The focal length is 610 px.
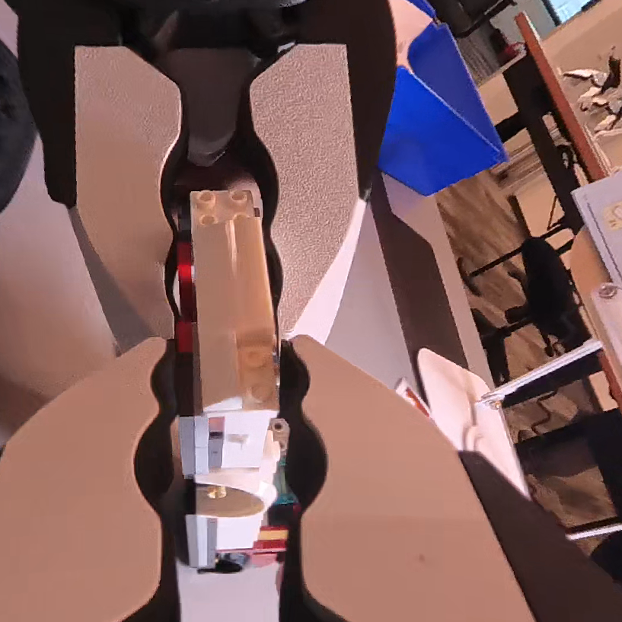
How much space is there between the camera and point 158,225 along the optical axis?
0.493 ft

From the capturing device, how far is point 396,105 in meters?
0.622

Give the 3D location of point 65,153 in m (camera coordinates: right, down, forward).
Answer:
(-0.061, -0.038, 0.149)

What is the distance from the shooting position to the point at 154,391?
0.346 feet

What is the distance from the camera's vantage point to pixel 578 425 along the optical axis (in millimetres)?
1986

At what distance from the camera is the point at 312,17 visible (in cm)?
16.9

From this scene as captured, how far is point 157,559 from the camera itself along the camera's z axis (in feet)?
0.233

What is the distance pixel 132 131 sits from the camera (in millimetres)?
153

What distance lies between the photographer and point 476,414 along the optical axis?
2.030ft

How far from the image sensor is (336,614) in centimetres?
6.7
